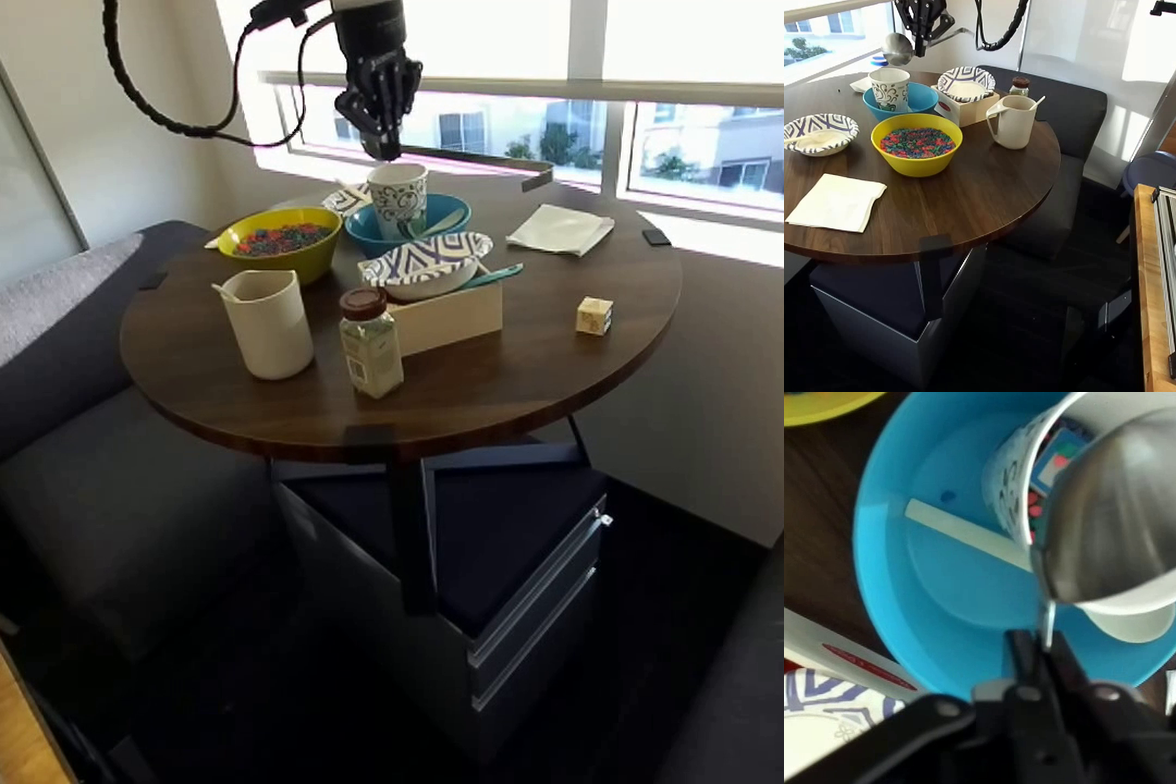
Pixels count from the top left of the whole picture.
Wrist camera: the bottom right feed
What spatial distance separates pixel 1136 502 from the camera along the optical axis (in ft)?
0.443

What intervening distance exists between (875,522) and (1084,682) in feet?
0.493

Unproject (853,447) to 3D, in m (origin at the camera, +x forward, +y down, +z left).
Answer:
(0.298, -0.073, 0.065)

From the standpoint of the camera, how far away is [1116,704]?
0.416 feet

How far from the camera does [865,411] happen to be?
11.63 inches

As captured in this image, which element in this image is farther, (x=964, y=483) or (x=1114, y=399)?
(x=964, y=483)

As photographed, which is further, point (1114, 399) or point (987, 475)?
point (987, 475)

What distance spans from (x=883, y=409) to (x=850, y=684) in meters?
0.143

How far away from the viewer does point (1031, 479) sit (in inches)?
11.45

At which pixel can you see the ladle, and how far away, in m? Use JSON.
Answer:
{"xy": [1162, 504], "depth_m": 0.134}

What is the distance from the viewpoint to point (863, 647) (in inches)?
12.50

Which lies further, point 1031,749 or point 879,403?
point 879,403

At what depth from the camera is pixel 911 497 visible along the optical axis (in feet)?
0.995

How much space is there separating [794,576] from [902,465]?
0.287 ft

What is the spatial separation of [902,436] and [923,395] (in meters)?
0.020

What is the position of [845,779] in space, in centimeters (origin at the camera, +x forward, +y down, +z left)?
(9.6, 3.3, 2.3)

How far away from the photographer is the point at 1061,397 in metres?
0.294

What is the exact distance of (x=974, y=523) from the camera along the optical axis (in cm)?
31.3
